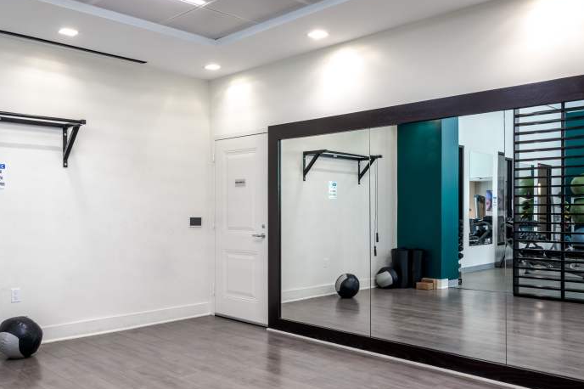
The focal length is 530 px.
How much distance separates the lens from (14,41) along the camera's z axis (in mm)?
4932

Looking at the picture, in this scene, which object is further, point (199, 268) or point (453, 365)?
point (199, 268)

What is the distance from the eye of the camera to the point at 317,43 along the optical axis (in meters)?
5.06

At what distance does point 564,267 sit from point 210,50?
145 inches

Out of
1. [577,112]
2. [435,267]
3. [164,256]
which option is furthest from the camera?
[164,256]

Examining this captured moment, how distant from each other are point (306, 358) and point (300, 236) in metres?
1.39

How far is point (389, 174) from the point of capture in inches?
190

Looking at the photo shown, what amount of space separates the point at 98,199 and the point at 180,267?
4.06 ft

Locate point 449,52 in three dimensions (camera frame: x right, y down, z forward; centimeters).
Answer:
(124, -111, 420)

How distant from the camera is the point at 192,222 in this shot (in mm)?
6177

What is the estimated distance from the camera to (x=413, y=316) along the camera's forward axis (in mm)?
4762

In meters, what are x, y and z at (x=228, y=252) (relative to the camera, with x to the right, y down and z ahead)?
(-0.74, 0.69, 6.15)

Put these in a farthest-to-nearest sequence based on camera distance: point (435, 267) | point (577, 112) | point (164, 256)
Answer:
1. point (164, 256)
2. point (435, 267)
3. point (577, 112)

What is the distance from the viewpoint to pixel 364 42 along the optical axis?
190 inches

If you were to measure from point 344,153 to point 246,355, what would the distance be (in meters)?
2.09

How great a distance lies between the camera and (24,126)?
498cm

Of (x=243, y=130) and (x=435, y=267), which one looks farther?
(x=243, y=130)

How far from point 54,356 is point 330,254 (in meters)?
2.71

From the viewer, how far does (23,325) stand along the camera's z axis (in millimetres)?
4432

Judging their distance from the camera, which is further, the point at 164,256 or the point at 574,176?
the point at 164,256

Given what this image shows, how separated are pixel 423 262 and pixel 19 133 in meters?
3.93

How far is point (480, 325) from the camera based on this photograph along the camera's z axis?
4447 millimetres

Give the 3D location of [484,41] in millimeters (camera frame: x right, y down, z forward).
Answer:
(1435, -1138, 4002)
